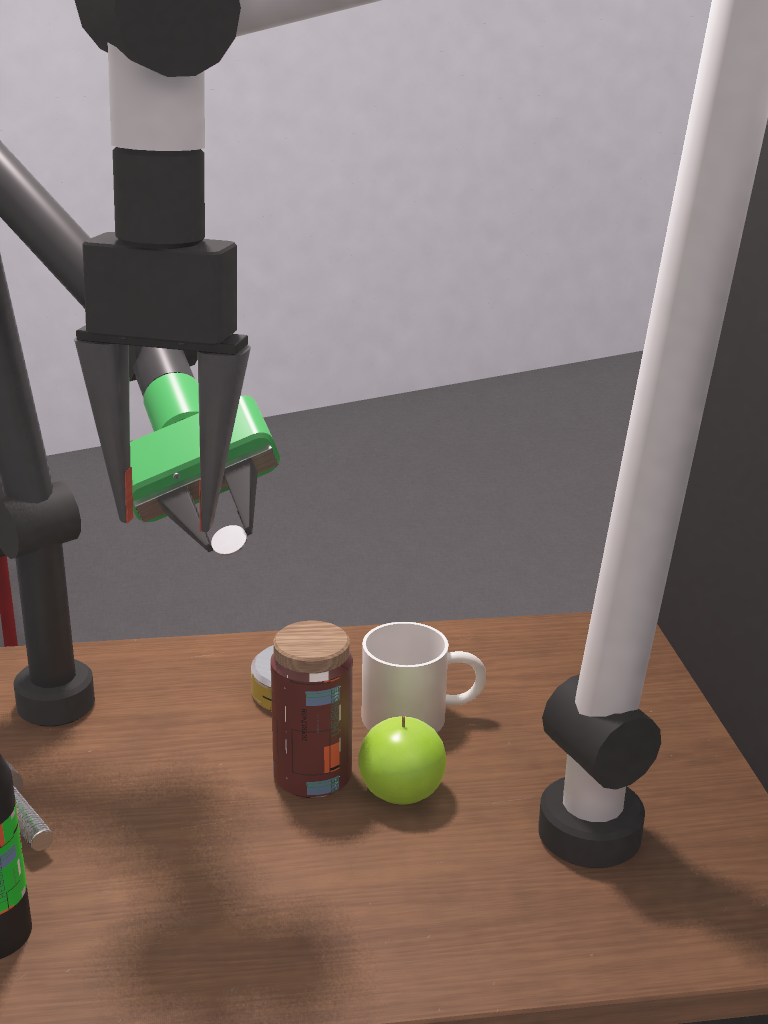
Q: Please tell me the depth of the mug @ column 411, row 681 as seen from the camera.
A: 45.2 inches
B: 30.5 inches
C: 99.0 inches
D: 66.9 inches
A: A
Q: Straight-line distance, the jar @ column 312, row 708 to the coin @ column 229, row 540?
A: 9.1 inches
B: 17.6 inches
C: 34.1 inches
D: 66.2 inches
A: A
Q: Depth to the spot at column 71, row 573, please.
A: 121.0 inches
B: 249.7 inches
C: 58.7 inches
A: A
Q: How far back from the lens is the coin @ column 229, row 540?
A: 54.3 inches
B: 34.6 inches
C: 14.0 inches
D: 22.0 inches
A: B
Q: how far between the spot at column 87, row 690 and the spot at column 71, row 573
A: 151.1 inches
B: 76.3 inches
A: B
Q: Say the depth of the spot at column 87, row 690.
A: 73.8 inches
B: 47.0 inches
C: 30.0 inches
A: B
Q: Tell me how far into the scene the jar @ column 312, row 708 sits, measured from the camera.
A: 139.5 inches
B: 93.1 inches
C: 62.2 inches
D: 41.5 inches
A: D
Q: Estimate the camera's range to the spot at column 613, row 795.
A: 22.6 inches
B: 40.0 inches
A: B
